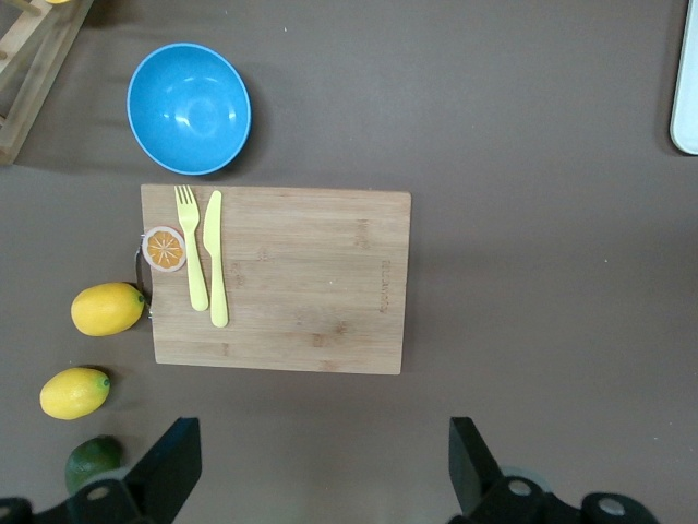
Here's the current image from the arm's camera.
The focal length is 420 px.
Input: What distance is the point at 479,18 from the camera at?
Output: 46.8 centimetres
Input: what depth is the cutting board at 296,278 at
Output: 53.9 centimetres
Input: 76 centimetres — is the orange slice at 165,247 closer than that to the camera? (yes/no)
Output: yes
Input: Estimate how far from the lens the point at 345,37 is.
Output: 47.8 centimetres
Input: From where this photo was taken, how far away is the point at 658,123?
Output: 48.6 centimetres
